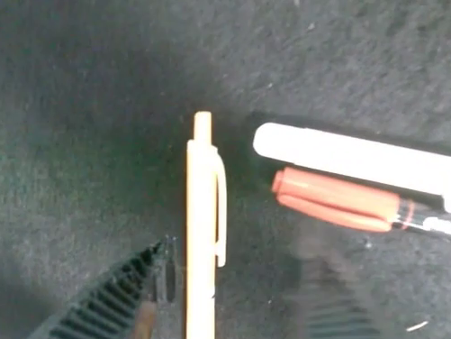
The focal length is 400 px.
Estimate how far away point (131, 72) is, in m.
0.158
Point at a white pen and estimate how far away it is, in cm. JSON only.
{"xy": [447, 177], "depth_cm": 13.5}
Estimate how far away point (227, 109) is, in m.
0.153
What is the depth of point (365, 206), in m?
0.144
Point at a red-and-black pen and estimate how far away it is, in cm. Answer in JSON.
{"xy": [335, 201], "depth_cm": 14.5}
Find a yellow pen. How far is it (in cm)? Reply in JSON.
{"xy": [205, 168], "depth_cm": 14.9}
